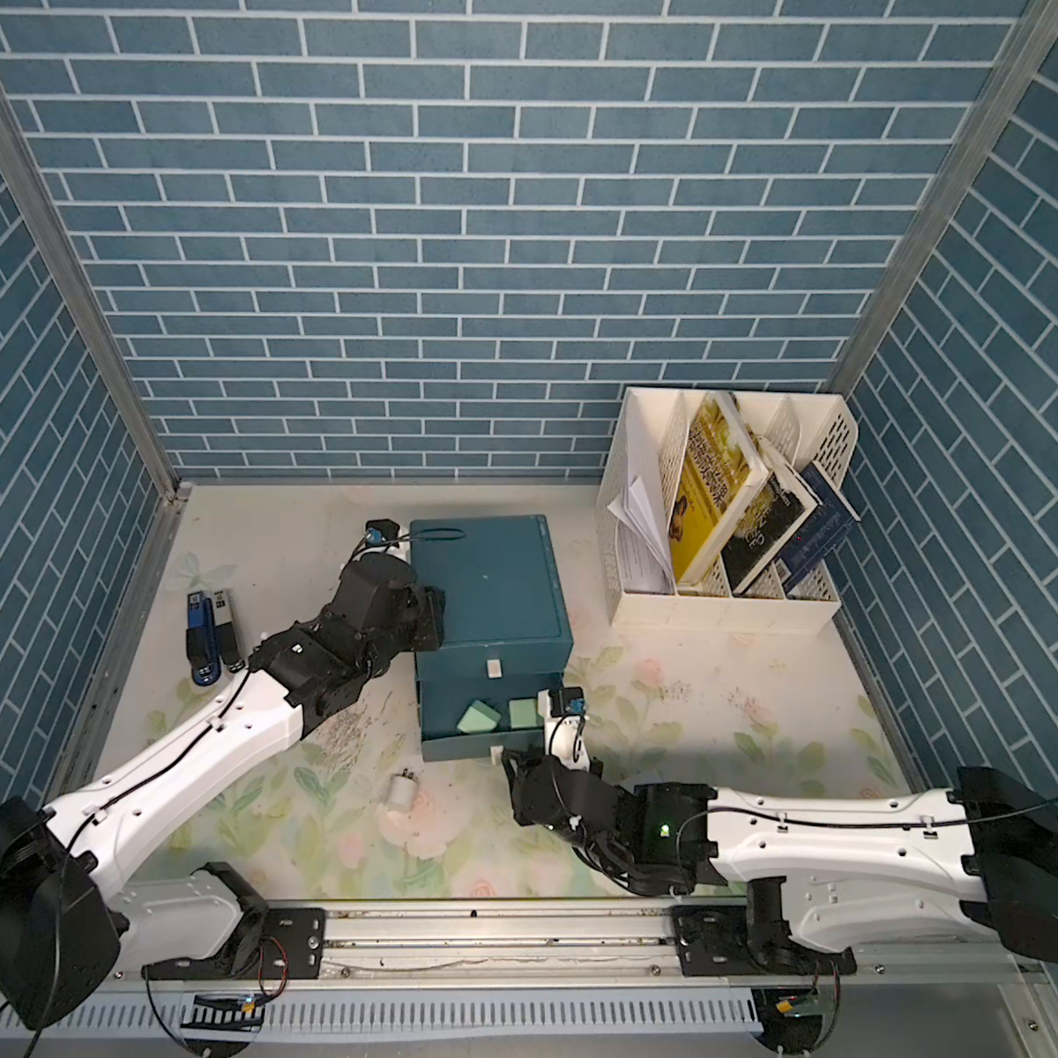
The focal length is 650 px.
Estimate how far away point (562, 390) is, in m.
1.115
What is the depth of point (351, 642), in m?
0.584
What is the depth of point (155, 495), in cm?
126.1
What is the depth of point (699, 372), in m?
1.092
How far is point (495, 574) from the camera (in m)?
0.826
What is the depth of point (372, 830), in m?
0.843
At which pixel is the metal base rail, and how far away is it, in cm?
(361, 943), 76.7 cm
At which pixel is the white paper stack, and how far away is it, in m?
(644, 545), 0.876 m
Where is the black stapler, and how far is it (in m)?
(222, 614), 1.015 m
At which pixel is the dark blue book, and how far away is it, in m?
(832, 517), 0.976 m
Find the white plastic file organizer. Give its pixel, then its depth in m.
(719, 510), 0.944 m
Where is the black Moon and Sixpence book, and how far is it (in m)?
(783, 502), 0.946 m
